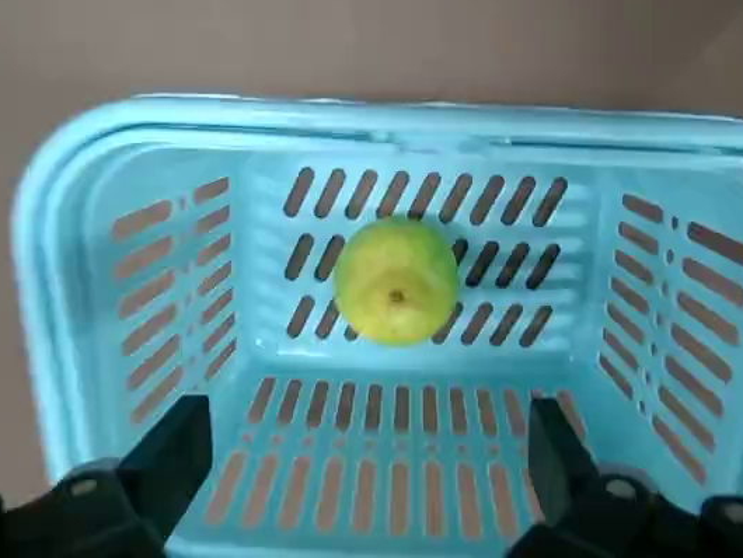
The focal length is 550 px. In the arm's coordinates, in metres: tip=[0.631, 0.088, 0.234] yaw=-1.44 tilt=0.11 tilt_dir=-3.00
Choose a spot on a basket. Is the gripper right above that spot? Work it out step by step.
Basket: at (400, 121)
Where the gripper would land: (392, 245)
Error right in the picture ≈ 0.008 m
Error up in the picture ≈ 0.078 m
Picture right, in the arm's axes = (cos(yaw), sin(yaw)) = (cos(-1.44), sin(-1.44)) = (0.130, -0.991)
Picture up, in the arm's axes = (-sin(yaw), cos(yaw)) = (0.991, 0.130)
Move = error right * picture right + error up * picture up = 0.008 * (0.130, -0.991) + 0.078 * (0.991, 0.130) = (0.078, 0.002) m
New position = tip + move = (0.631, 0.088) + (0.078, 0.002) = (0.709, 0.090) m
Distance to move = sqrt(0.078^2 + 0.002^2) = 0.078 m
Lined up (within 0.02 m)? 0.078 >= 0.02, so no
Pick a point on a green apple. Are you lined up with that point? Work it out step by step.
Green apple: at (396, 279)
Where the gripper would land: (392, 245)
Error right in the picture ≈ 0.002 m
Error up in the picture ≈ -0.020 m
Picture right, in the arm's axes = (cos(yaw), sin(yaw)) = (cos(-1.44), sin(-1.44)) = (0.130, -0.991)
Picture up, in the arm's axes = (-sin(yaw), cos(yaw)) = (0.991, 0.130)
Move = error right * picture right + error up * picture up = 0.002 * (0.130, -0.991) + (-0.020) * (0.991, 0.130) = (-0.020, -0.005) m
New position = tip + move = (0.631, 0.088) + (-0.020, -0.005) = (0.611, 0.083) m
Distance to move = sqrt((-0.020)^2 + (-0.005)^2) = 0.021 m
Lined up (within 0.02 m)? 0.021 >= 0.02, so no
